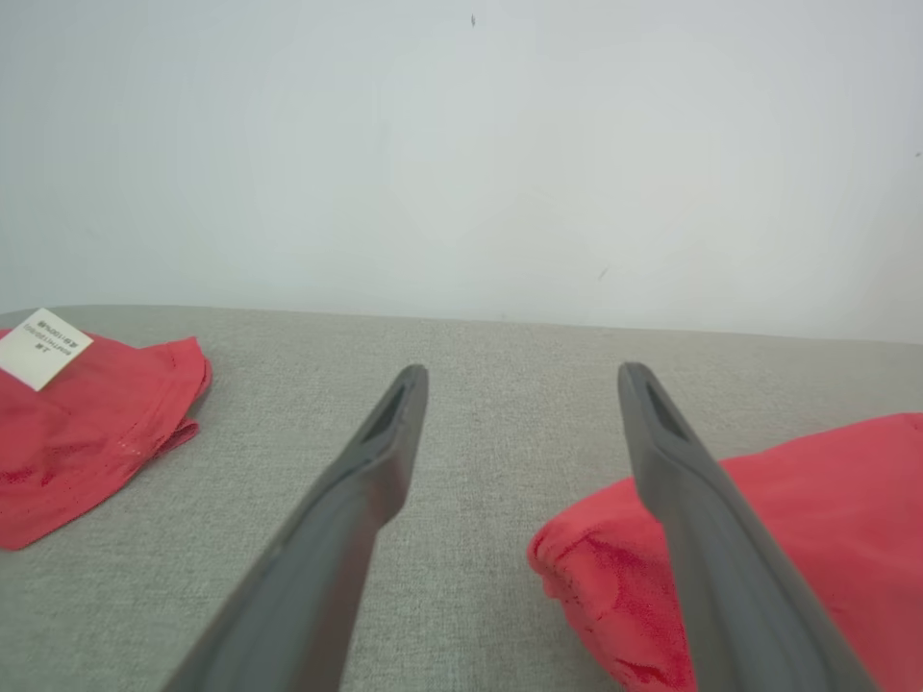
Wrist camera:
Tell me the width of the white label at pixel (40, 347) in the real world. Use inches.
1.3in.
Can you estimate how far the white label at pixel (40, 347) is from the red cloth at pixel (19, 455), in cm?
5.2cm.
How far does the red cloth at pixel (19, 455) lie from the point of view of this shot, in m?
0.207m.
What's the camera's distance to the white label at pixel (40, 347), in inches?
8.6in.
